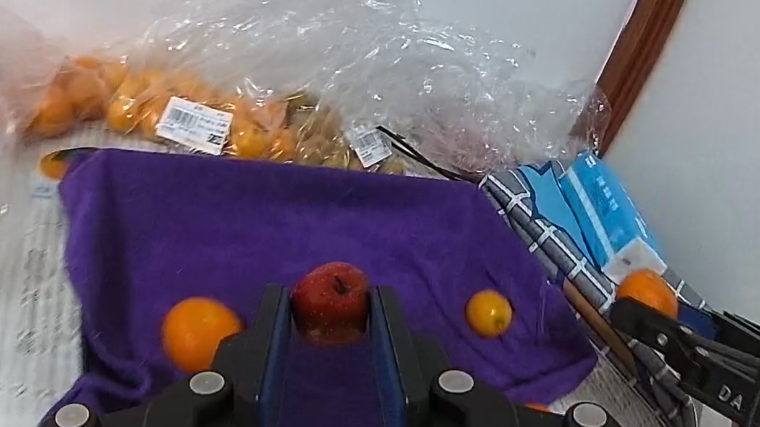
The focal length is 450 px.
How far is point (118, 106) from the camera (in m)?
0.339
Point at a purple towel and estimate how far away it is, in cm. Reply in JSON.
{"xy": [164, 229], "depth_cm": 27.3}
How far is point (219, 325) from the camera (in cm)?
20.5
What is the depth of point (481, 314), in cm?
28.7
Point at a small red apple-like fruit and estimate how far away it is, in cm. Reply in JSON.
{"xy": [329, 297], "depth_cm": 11.0}
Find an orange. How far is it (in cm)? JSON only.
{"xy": [197, 323], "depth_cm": 20.1}
